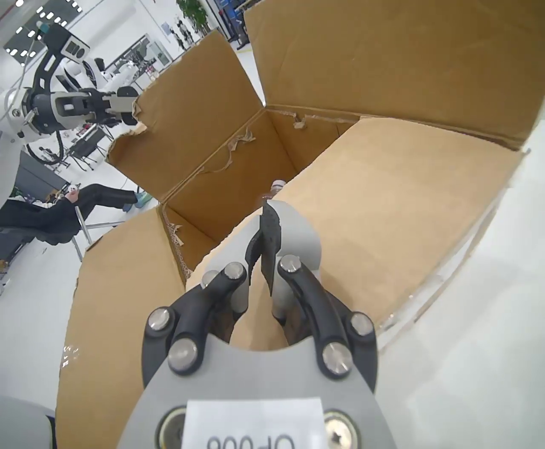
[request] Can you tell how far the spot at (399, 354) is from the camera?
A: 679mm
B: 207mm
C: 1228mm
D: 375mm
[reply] B
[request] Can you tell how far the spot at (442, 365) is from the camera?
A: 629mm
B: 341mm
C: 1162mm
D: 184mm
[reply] D
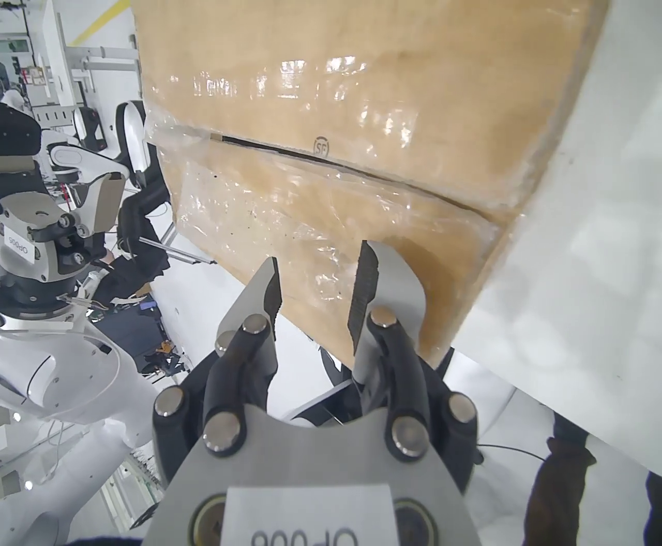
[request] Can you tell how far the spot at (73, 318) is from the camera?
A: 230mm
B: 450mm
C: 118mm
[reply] A
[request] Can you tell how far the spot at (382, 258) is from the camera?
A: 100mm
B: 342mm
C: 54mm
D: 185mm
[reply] A
